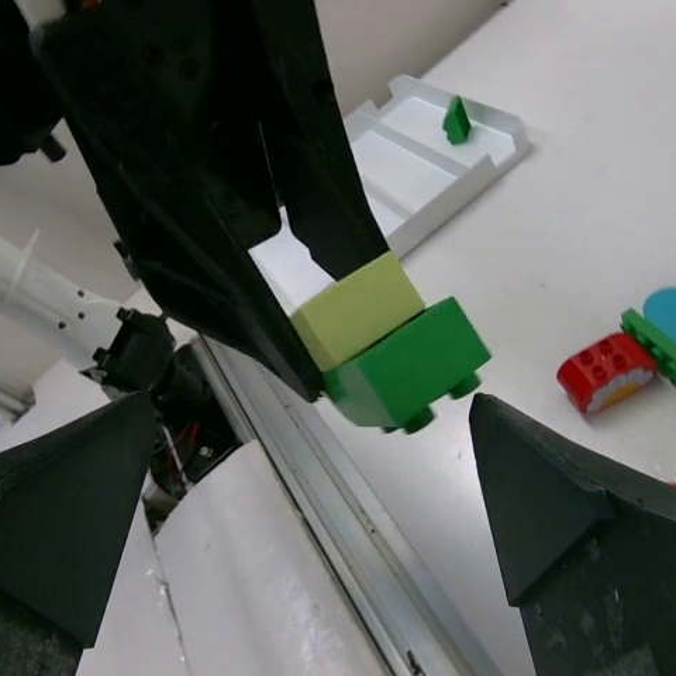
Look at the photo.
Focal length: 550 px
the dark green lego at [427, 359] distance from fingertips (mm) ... 34
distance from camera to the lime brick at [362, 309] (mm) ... 151
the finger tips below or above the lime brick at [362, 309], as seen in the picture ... below
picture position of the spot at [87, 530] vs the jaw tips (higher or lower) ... lower
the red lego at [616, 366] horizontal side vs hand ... right
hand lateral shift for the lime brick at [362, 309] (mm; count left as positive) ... -14
